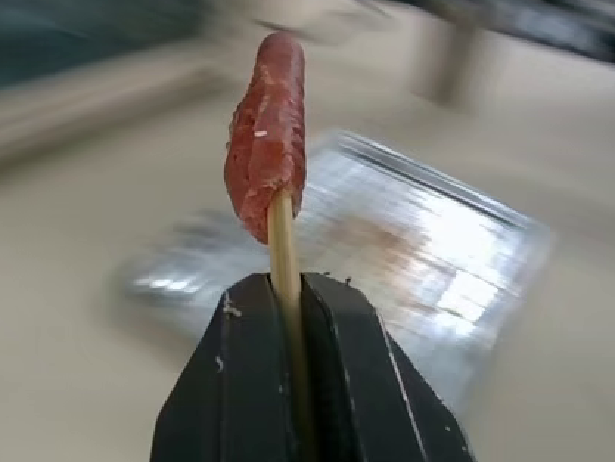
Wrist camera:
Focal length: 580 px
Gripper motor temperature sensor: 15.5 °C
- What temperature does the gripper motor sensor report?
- 15.5 °C
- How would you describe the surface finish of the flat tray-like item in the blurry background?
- Shiny, silvery and reflective
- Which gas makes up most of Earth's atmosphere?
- Nitrogen
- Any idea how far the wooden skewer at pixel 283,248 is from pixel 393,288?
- roughly 18.8 cm
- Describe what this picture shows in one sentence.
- A black gripper holds up a reddish sausage on a wooden stick, with a shiny silver tray-like item on a pale surface blurred behind it.
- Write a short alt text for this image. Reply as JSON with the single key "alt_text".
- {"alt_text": "A black gripper holding a sausage on a wooden stick above a blurred light surface with a shiny silver tray-like item"}
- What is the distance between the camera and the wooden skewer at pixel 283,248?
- roughly 10.0 cm
